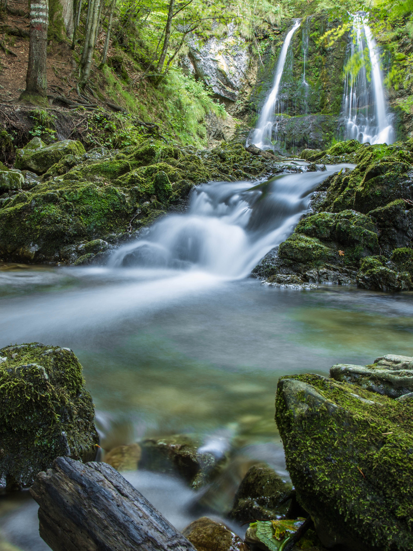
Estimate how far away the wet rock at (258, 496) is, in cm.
204.3
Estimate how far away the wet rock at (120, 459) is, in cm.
253.3
